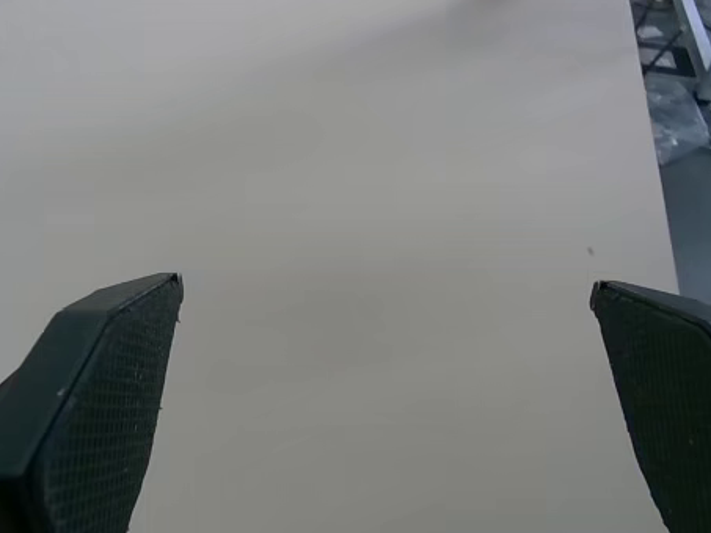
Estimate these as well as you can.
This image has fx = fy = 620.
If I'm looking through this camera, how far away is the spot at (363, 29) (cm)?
The depth is 36.4 cm.

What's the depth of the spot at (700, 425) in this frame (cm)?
7.3 cm, roughly.

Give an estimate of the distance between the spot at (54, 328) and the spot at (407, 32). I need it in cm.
Looks like 33.0 cm.

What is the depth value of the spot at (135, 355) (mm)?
The depth is 80 mm.

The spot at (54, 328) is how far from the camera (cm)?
Depth: 7.3 cm.

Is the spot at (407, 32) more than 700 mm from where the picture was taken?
no

